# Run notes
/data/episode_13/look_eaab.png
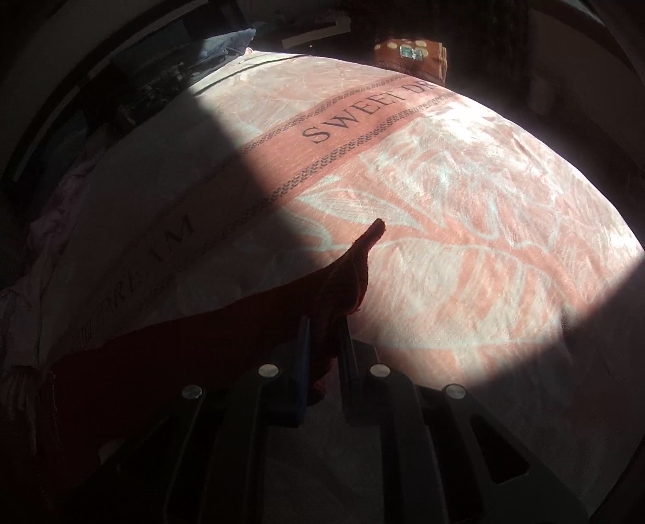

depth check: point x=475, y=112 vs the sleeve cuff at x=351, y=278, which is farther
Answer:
Point x=475, y=112 is more distant.
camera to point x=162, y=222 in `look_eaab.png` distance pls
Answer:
The depth is 10.2 inches.
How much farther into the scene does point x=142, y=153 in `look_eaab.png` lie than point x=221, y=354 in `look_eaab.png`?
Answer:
It's 10.5 inches farther away.
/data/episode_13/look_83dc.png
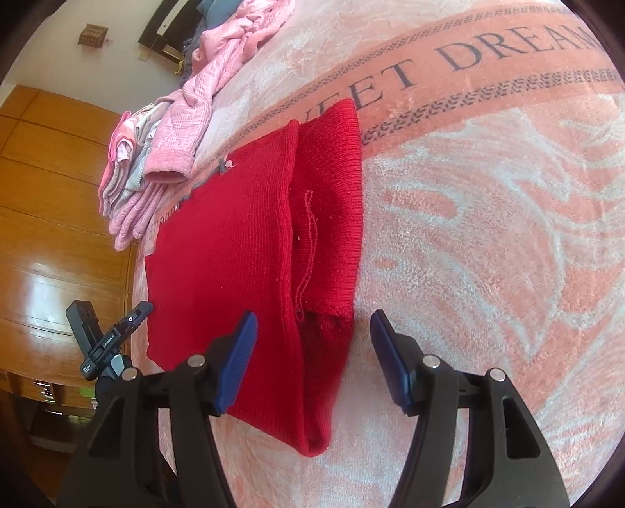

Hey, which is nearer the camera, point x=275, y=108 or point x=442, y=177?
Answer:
Point x=442, y=177.
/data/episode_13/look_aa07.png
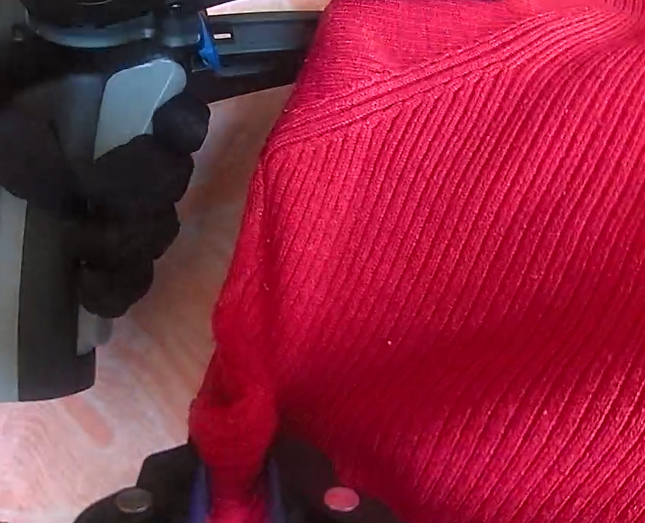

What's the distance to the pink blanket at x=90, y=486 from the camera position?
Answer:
Close to 5.9 inches.
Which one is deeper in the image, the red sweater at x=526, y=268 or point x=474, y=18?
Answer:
Point x=474, y=18, I'd say.
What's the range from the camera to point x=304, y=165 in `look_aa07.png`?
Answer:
Somewhere near 5.2 inches.
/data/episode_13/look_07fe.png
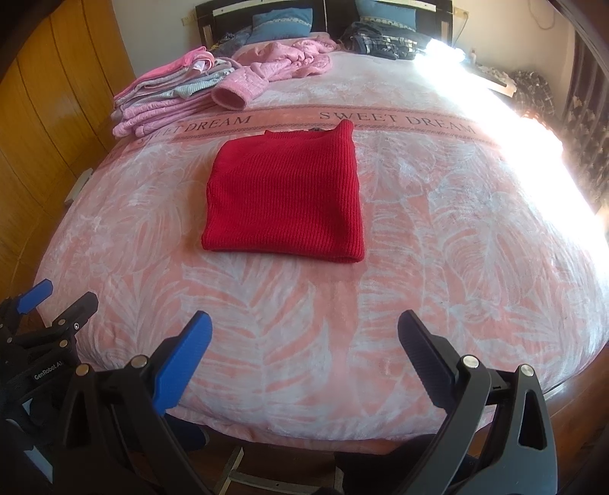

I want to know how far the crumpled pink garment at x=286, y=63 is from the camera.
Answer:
Approximately 27.3 inches.
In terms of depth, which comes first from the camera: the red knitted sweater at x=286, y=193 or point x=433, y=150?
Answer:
The red knitted sweater at x=286, y=193 is the nearer one.
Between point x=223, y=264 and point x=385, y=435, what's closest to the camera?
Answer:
Point x=385, y=435.
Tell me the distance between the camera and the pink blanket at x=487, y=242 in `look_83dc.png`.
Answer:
Roughly 3.6 inches from the viewpoint.
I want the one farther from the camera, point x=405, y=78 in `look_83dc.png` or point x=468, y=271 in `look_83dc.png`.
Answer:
Point x=405, y=78 in `look_83dc.png` is the more distant one.
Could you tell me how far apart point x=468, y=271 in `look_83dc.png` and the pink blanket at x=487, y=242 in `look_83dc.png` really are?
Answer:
Roughly 0.7 inches in a straight line.
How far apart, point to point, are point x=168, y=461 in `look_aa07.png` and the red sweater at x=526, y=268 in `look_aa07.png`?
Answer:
Around 4.0 inches.
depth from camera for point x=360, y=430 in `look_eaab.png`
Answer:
4.9 inches or so.
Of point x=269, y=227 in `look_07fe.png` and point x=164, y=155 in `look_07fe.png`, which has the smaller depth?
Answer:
Looks like point x=269, y=227 in `look_07fe.png`.
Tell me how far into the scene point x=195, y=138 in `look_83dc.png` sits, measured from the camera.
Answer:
Close to 14.8 inches.
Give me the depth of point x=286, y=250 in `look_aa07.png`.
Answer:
Point x=286, y=250 in `look_aa07.png` sits about 5.1 inches away.
